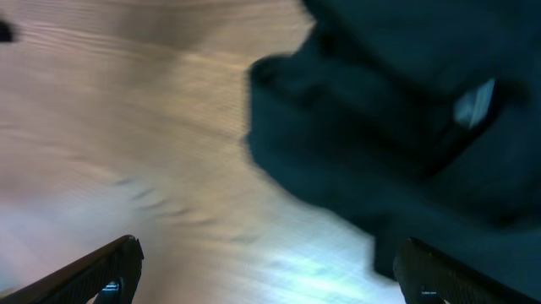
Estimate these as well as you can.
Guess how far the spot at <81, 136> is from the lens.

Approx. 36.4 centimeters

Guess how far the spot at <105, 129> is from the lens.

Approx. 34.5 centimeters

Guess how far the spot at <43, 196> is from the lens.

Approx. 41.0 centimeters

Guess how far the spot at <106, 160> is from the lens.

Approx. 34.7 centimeters

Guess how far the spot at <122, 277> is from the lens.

Approx. 8.3 centimeters

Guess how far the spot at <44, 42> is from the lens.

Approx. 38.9 centimeters

